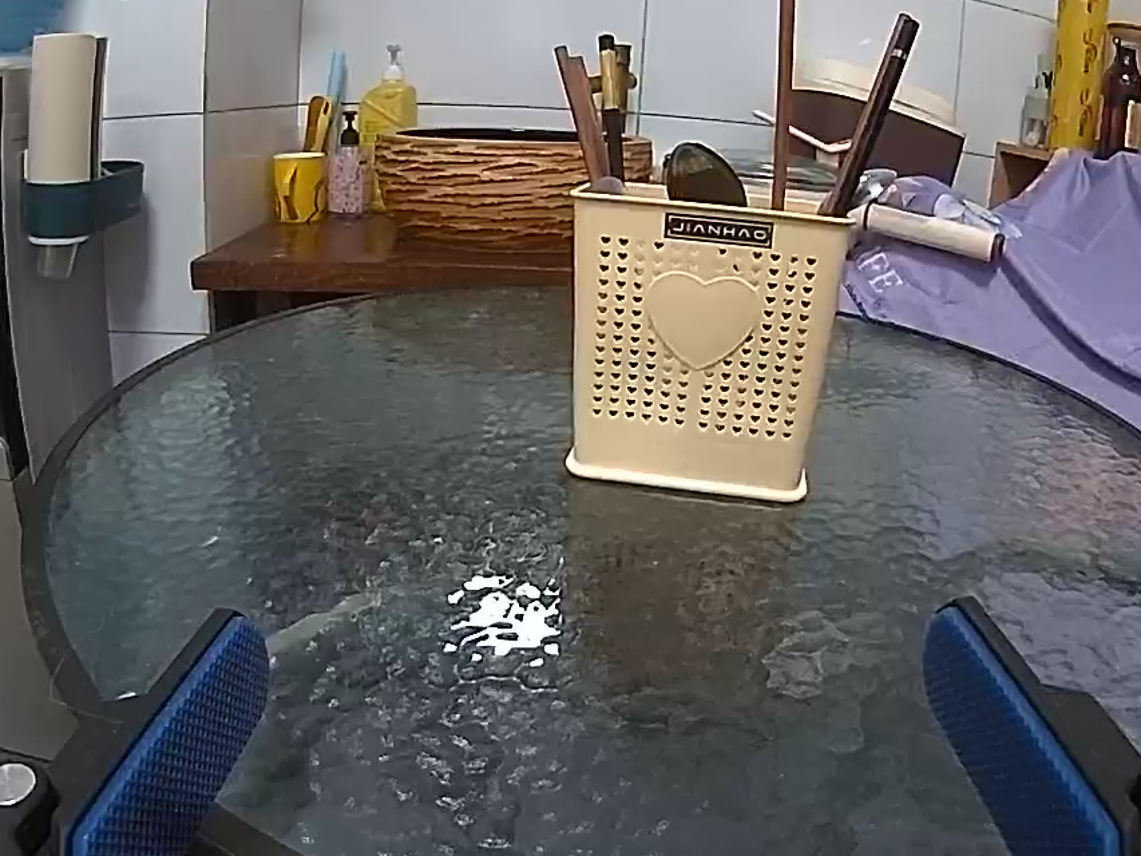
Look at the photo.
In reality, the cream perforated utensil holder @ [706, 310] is one hundred twenty-nine millimetres wide.
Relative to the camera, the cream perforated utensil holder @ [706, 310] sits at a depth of four hundred five millimetres.
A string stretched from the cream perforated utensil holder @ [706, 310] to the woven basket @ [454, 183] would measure six hundred thirty-six millimetres.
